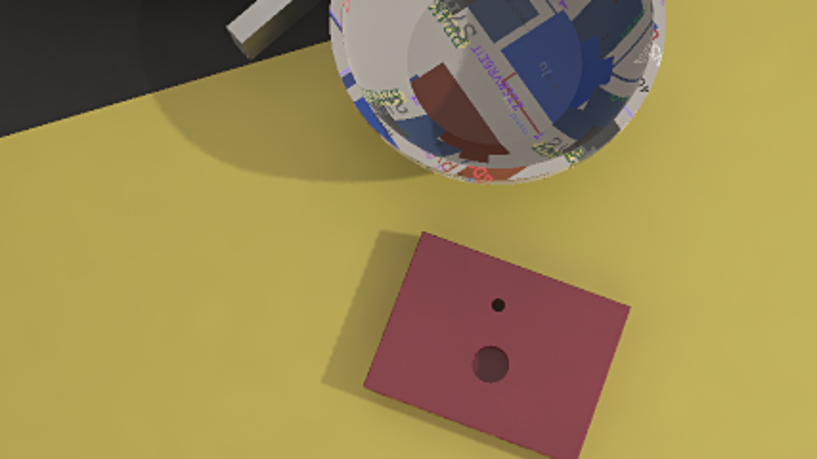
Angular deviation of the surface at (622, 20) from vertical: 28 degrees
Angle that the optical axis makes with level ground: 78 degrees
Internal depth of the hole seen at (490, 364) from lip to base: 0.8 centimeters
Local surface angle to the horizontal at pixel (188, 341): 0 degrees
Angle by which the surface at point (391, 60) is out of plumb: 40 degrees
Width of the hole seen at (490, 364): 1.5 centimeters
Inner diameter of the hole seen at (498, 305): 0.5 centimeters
